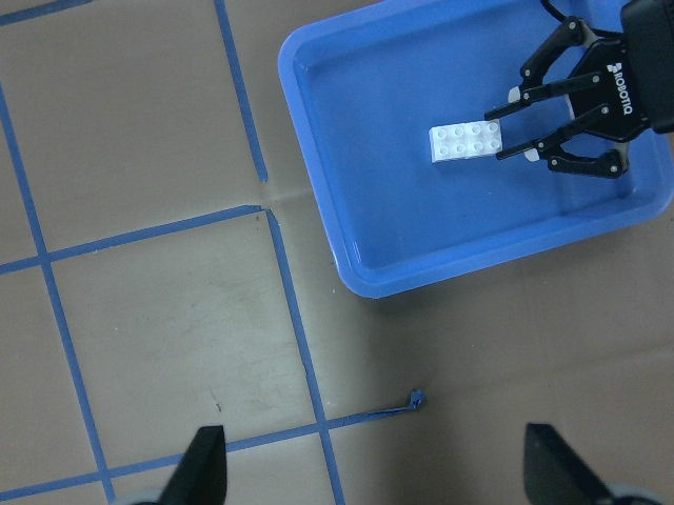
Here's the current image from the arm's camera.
Which is closer to the camera if you compare the surface at (x=241, y=134) and the surface at (x=562, y=482)? Use a full sentence. Of the surface at (x=241, y=134) and the surface at (x=562, y=482), the lower depth value goes to the surface at (x=562, y=482).
Estimate how far the surface at (x=590, y=207) lies from the surface at (x=3, y=113) in the physical scene. Use a full sentence. Measured point to point, the surface at (x=3, y=113) and the surface at (x=590, y=207) are 60.3 centimetres apart.
Find the distance between the surface at (x=277, y=340) and the surface at (x=241, y=134). Use a full sentence. The actual distance between the surface at (x=277, y=340) and the surface at (x=241, y=134) is close to 21.5 centimetres.
Estimate the true distance between the surface at (x=562, y=482) and the surface at (x=358, y=351). Use a full sentence. The 3D distance between the surface at (x=562, y=482) and the surface at (x=358, y=351) comes to 39.3 centimetres.
For this image, determine the depth of the surface at (x=427, y=77). Use a full sentence. From where the picture was taken, the surface at (x=427, y=77) is about 48.6 centimetres away.
